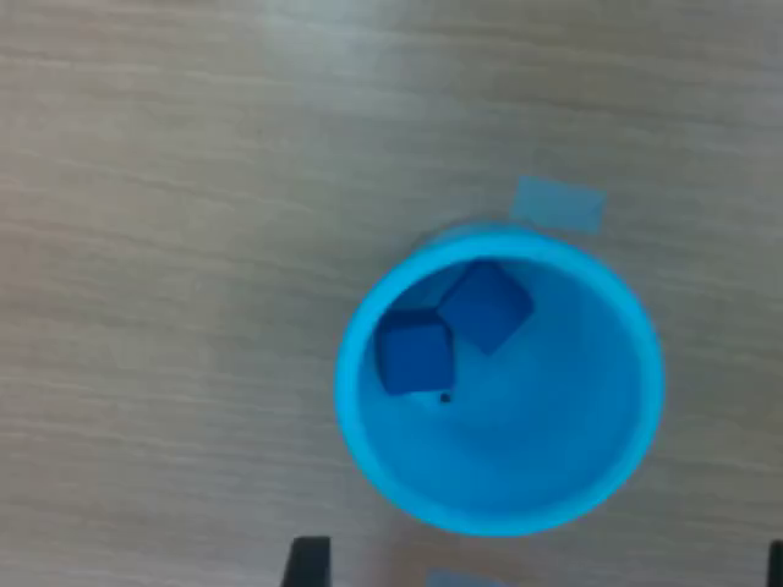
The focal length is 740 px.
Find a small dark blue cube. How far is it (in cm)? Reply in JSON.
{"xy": [414, 349], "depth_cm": 27.5}
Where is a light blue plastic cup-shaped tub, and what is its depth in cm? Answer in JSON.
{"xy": [547, 422], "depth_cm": 28.8}
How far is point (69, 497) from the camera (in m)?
0.341
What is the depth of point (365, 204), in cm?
29.3
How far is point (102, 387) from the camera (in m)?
0.324
